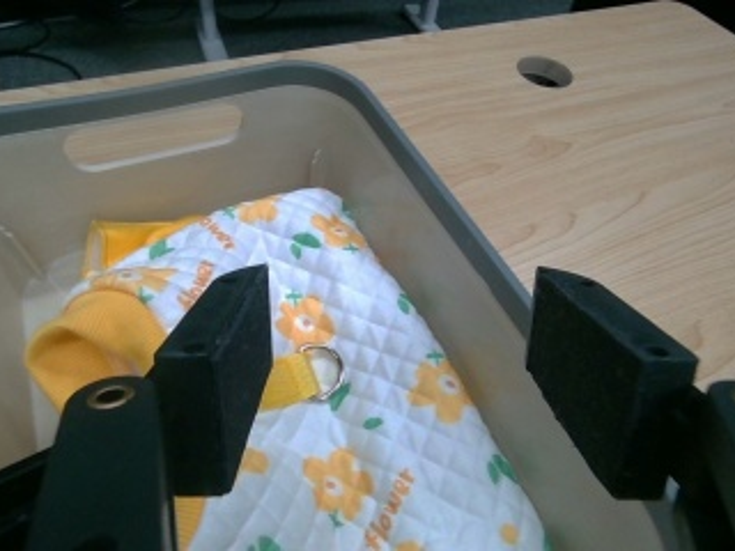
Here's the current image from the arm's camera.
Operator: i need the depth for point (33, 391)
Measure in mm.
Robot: 214
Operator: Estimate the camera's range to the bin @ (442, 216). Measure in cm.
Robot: 20.3
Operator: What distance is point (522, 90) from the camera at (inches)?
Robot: 16.2
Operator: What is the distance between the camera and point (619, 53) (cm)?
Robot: 46.6
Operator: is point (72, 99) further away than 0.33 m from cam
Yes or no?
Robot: No.
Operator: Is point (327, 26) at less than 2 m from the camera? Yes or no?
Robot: Yes.
